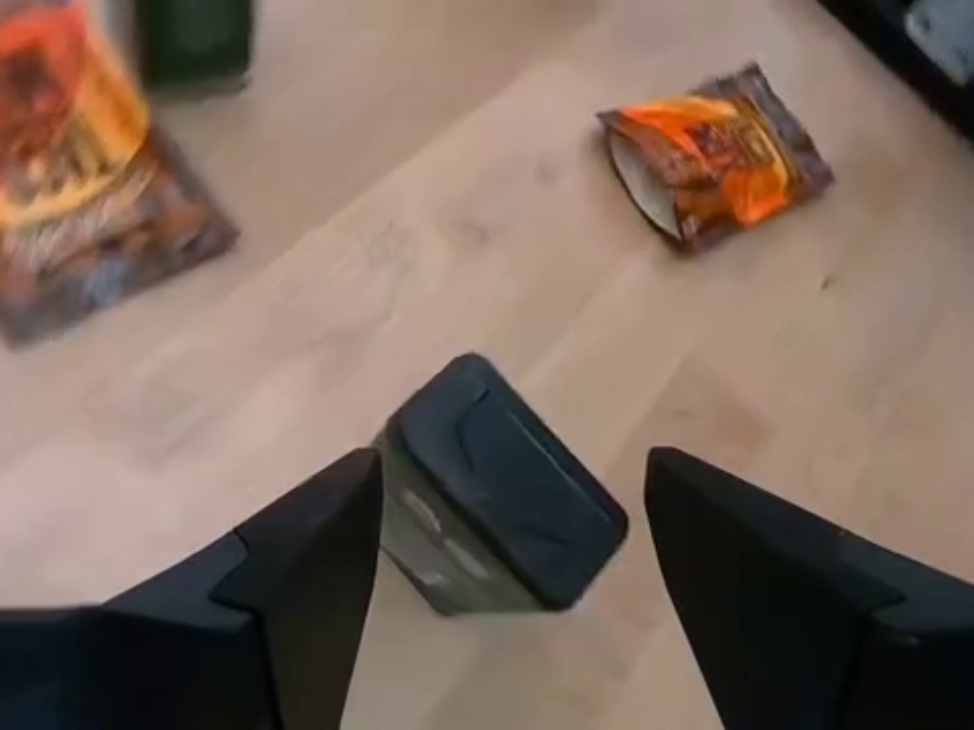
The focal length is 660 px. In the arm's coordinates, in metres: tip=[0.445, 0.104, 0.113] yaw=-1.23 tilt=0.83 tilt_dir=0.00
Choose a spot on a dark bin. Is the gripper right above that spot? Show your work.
Dark bin: pixel (504, 534)
Spot straight below the gripper: (354, 572)
Error right in the picture ≈ 0.014 m
Error up in the picture ≈ -0.002 m
Picture right, in the arm's axes = (cos(yaw), sin(yaw)) = (cos(-1.23), sin(-1.23)) = (0.334, -0.942)
Picture up, in the arm's axes = (-sin(yaw), cos(yaw)) = (0.942, 0.334)
Move = error right × picture right + error up × picture up = 0.014 × (0.334, -0.942) + (-0.002) × (0.942, 0.334) = (0.003, -0.014) m
Goal = tip + move = (0.445, 0.104) + (0.003, -0.014) = (0.448, 0.090) m
Distance to move = √(0.003² + (-0.014)²) = 0.014 m
Lined up (within 0.02 m)? 0.014 < 0.02, so yes
